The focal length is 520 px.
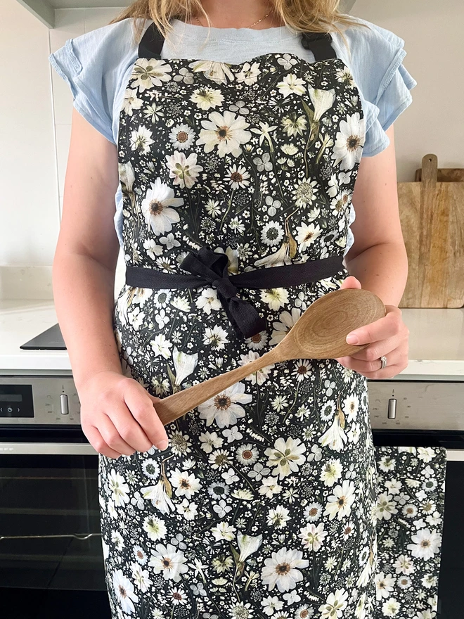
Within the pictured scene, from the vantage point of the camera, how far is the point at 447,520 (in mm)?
1002

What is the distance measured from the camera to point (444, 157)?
1.40 metres

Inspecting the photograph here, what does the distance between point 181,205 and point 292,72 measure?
0.67 feet

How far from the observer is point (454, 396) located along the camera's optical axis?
3.11ft

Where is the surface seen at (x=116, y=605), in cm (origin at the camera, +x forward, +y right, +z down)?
(70, -15, 39)

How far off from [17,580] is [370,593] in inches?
30.2

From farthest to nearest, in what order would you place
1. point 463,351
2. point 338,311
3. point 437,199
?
point 437,199, point 463,351, point 338,311

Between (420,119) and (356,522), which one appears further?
(420,119)

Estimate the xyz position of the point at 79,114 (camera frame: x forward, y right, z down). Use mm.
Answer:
(631, -184, -236)

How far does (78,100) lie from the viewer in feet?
2.04

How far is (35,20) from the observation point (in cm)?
136

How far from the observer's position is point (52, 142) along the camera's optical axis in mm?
1432

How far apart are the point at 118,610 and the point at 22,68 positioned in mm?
1309

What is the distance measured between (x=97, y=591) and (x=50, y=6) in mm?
1374

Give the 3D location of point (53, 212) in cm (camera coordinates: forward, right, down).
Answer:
(148, -50, -28)

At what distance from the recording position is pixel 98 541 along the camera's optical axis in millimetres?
1068

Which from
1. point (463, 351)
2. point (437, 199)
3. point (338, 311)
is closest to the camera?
point (338, 311)

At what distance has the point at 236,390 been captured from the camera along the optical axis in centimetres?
59

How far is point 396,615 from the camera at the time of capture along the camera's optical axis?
1.01 m

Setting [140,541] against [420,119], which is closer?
[140,541]

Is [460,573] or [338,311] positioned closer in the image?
[338,311]

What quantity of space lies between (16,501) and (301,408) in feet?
2.47

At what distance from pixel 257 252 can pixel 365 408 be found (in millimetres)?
258
